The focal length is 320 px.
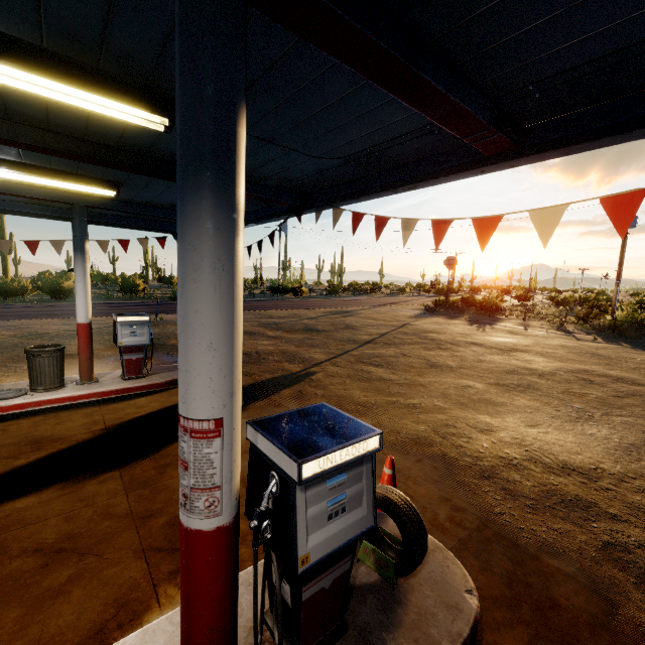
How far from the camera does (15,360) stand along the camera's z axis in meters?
9.09

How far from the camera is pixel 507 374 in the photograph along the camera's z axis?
398 inches

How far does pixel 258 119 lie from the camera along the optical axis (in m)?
3.25

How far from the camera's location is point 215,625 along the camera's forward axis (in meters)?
1.53

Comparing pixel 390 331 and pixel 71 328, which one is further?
pixel 390 331

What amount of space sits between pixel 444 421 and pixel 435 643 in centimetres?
457

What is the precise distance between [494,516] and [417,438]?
193cm

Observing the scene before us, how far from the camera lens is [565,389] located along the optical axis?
28.9ft

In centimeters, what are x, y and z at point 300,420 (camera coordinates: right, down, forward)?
(-15, 69, 227)

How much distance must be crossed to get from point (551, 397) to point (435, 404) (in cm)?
323

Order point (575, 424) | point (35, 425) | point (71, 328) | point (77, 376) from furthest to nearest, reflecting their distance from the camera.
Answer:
point (71, 328)
point (77, 376)
point (575, 424)
point (35, 425)

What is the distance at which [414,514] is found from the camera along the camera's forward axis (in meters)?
2.68

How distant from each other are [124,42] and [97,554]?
4.36m

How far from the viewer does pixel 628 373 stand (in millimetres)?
10688

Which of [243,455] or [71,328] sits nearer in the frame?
[243,455]

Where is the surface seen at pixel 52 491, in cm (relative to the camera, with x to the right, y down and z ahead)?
(-333, 208, 398)

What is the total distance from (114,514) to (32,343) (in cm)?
1008

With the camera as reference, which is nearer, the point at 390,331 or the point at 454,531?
the point at 454,531

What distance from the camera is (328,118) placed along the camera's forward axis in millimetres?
3166

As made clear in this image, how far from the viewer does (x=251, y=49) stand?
7.44 ft

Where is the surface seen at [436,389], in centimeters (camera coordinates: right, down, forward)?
(301, 176, 849)

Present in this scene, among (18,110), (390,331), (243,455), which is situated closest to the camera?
(18,110)

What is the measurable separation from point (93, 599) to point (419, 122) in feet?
16.9
